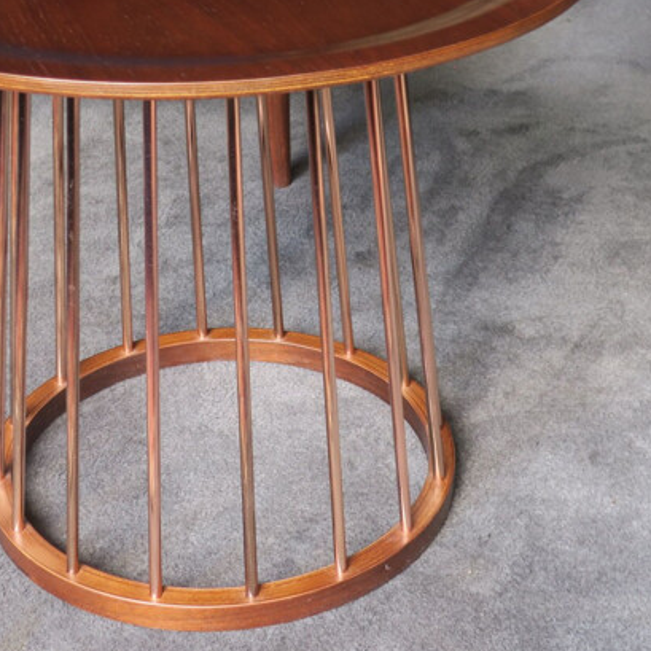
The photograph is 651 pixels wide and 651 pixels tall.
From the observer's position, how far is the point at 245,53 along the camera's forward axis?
97cm

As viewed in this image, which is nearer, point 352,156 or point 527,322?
point 527,322

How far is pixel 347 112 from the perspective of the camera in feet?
6.91

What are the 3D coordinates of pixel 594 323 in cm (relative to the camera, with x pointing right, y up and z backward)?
(31, 0, -162)

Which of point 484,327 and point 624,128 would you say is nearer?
point 484,327

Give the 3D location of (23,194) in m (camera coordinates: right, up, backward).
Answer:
(-0.25, 0.11, -1.20)

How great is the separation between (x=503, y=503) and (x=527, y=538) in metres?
0.05

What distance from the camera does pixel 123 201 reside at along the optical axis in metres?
1.39

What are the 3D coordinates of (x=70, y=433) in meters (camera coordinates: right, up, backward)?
(-0.21, -0.09, -1.18)

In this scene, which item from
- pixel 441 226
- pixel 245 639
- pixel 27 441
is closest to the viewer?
pixel 245 639

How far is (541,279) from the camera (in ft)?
5.58

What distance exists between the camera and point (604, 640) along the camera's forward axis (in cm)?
121

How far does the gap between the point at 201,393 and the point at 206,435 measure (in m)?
0.07

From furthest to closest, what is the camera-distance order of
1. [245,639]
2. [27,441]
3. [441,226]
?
1. [441,226]
2. [27,441]
3. [245,639]

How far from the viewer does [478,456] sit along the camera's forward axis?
4.67ft

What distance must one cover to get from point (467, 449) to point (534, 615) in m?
0.23

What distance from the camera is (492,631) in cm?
122

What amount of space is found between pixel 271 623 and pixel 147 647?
106 mm

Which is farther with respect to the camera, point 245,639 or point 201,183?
point 201,183

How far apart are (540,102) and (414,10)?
113cm

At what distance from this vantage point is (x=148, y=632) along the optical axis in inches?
48.9

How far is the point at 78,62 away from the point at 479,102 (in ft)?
4.13

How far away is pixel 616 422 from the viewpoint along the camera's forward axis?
4.81ft
